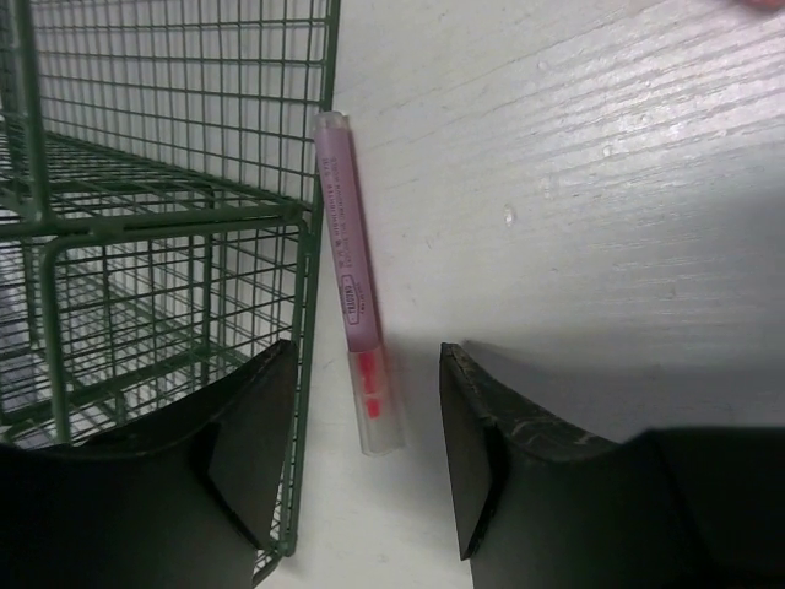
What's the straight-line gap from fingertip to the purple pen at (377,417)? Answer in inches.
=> 1.4 in
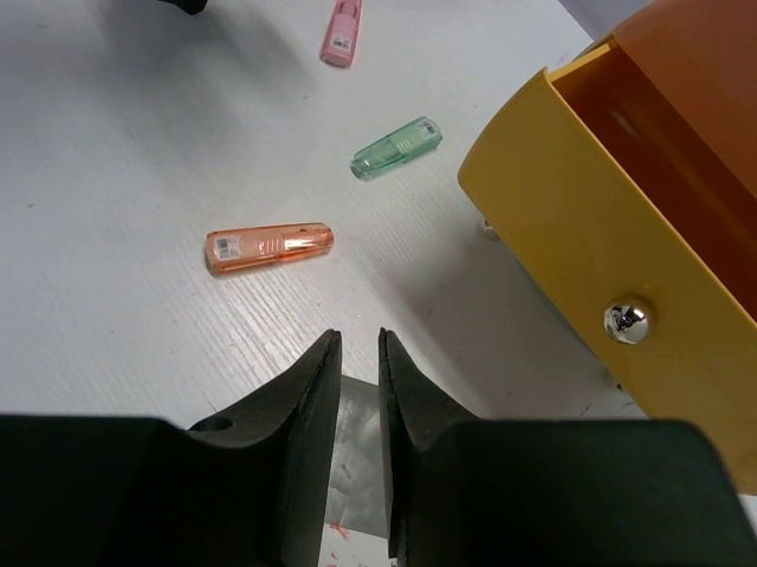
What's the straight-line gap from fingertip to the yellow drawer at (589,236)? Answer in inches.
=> 5.0 in
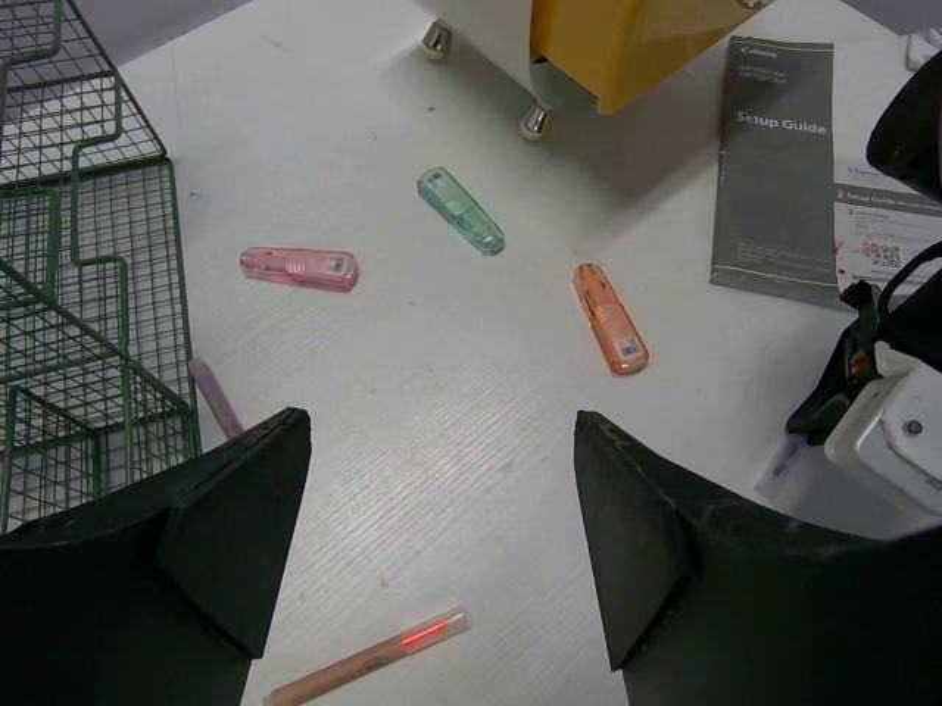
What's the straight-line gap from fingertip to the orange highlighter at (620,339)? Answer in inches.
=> 10.5 in
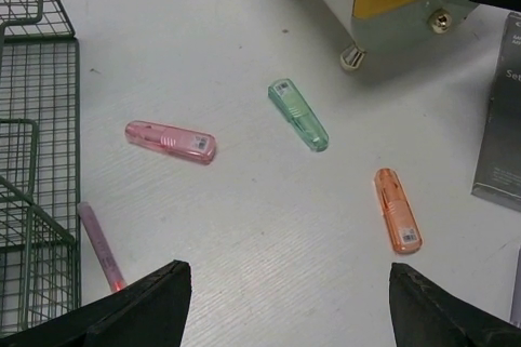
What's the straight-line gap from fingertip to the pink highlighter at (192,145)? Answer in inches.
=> 11.0 in
